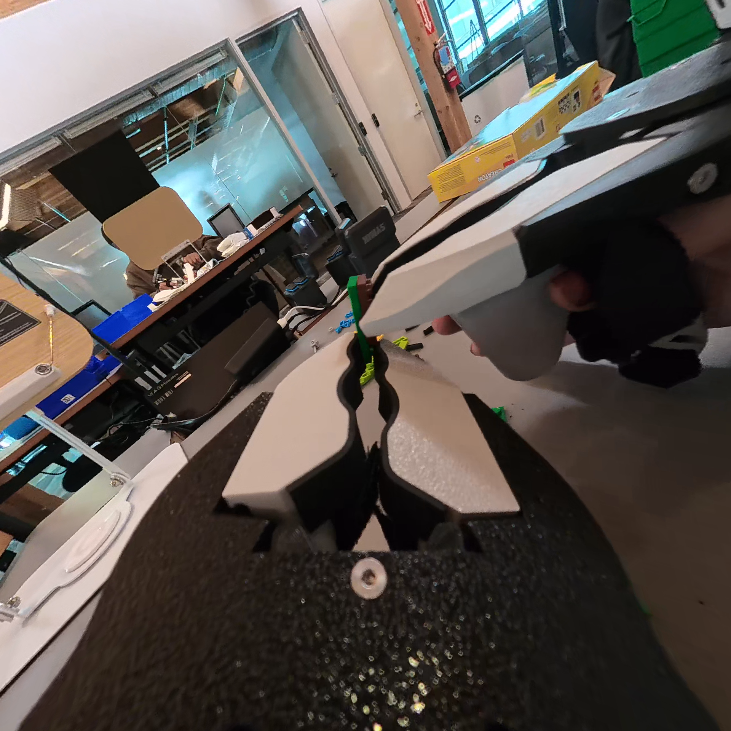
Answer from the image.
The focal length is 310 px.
- Is the surface at (84, 666) set back farther from the camera than the surface at (593, 304)?
= no
- Is the surface at (70, 552) set back farther from the camera than the surface at (348, 184)?
= no
- Is the surface at (387, 170) set back farther from the camera than the surface at (252, 437)?
= yes
- Give me the direct distance from the surface at (387, 170) to the surface at (252, 437). (Unit: centimetres)
= 497.4
- Estimate the real-world distance between the surface at (348, 184) and the surface at (70, 552). (Unit: centimetres)
= 534.5
- camera to the surface at (4, 249) distance pls
(Unit: centimetres)
= 113.0
